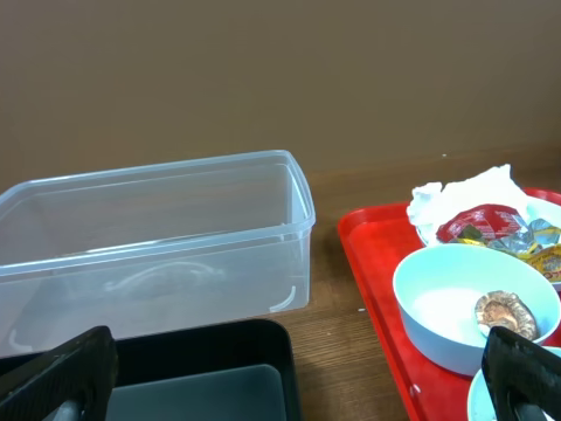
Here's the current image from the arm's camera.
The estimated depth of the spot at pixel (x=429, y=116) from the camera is 62 cm.
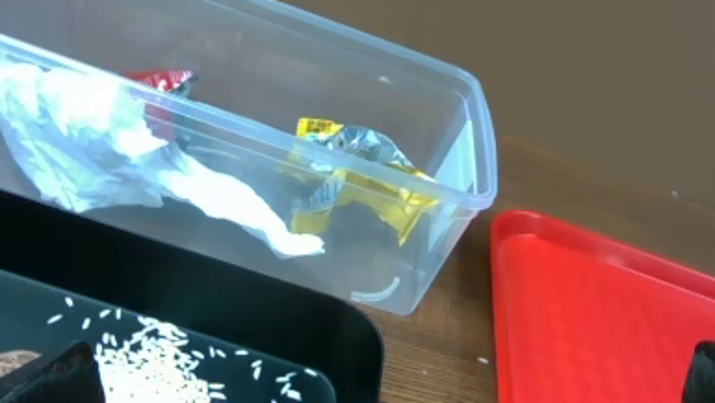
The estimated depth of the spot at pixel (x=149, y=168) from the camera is 32 cm.
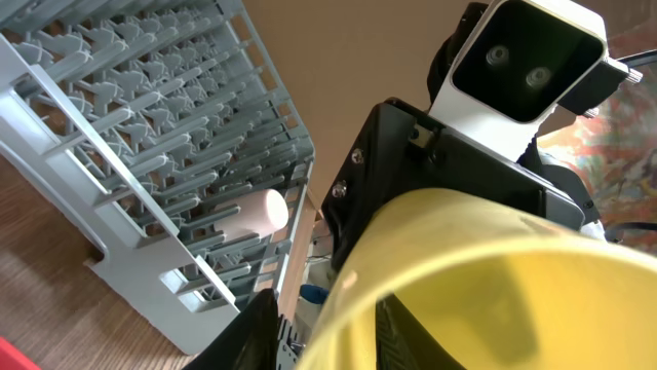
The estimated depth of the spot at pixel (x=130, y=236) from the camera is 30 cm.
